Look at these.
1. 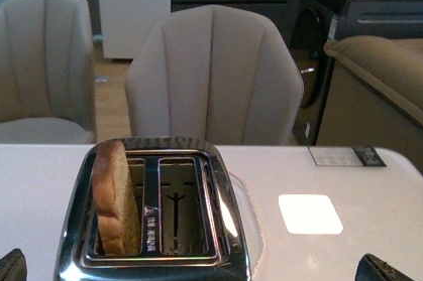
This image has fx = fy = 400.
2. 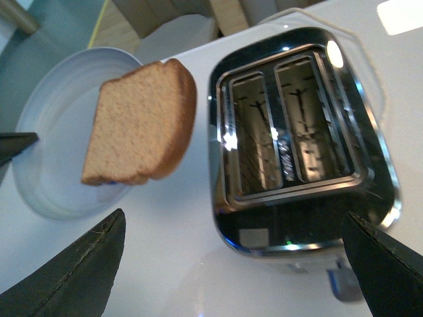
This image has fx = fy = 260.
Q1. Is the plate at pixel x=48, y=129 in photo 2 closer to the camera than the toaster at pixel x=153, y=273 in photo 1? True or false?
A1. False.

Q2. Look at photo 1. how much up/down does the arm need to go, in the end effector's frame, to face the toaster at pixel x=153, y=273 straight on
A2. 14.0 centimeters down.

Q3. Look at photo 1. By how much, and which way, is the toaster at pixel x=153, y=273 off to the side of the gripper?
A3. 1.2 centimeters left.

